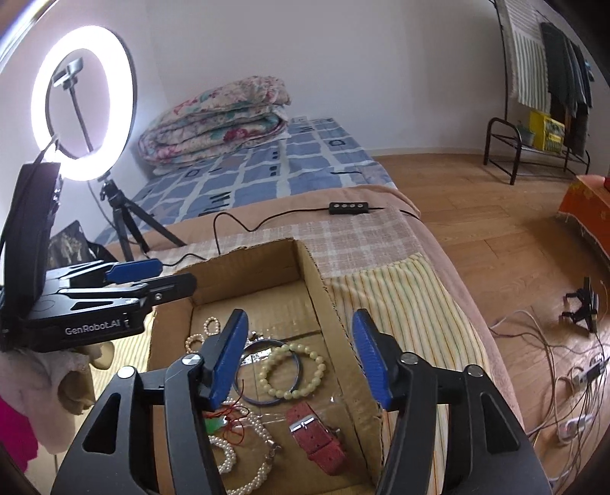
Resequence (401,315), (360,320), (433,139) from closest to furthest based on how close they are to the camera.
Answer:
(360,320)
(401,315)
(433,139)

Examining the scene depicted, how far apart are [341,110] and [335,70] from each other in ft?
0.897

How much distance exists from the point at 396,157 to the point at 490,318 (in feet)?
4.168

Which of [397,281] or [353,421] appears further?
[397,281]

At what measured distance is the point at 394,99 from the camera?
1191 mm

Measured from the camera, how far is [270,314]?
25.8 centimetres

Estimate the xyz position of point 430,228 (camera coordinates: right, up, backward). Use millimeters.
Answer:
(515, 98, -825)

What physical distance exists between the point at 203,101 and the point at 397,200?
34.85 inches

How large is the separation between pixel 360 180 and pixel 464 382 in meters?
0.516

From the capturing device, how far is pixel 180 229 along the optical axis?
467mm

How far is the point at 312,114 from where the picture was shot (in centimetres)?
128.2

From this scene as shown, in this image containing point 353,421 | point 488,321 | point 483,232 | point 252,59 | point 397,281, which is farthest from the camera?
point 252,59

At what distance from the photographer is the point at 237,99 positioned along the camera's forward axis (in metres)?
0.778

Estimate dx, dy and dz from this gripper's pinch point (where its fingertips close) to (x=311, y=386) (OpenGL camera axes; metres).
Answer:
(0.009, -0.083, -0.057)

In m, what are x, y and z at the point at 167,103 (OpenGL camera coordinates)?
(-0.859, 0.970, -1.115)

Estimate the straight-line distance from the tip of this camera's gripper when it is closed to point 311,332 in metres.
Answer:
0.112

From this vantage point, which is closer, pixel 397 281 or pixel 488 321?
pixel 397 281

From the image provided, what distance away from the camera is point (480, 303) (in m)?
0.534

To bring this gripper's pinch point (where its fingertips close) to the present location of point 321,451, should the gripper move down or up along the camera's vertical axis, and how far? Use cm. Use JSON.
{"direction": "down", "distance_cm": 8.2}

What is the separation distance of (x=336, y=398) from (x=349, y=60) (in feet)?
5.126

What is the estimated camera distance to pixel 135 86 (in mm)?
177

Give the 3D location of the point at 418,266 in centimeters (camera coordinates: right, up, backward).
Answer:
(14.7, -1.7, -26.6)

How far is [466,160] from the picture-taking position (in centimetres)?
127.9

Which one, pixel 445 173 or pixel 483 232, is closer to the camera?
pixel 483 232

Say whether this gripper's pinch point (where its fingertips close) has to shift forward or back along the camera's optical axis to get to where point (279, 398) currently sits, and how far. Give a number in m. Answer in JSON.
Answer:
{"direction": "forward", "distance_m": 0.054}

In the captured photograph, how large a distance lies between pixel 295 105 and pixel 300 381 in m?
1.465

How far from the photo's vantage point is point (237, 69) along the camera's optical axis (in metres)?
1.044
